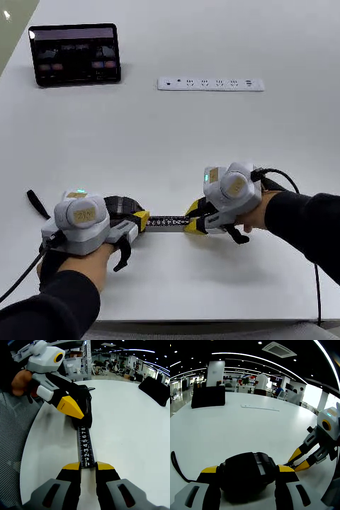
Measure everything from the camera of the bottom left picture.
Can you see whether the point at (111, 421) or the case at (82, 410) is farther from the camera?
The point at (111, 421)
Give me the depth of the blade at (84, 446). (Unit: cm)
~13.0 cm
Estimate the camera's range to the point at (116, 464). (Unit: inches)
~4.5 in
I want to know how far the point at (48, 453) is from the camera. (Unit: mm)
~137 mm
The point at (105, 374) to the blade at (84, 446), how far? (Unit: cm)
~471.9 cm
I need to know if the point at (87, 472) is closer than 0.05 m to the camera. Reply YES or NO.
NO
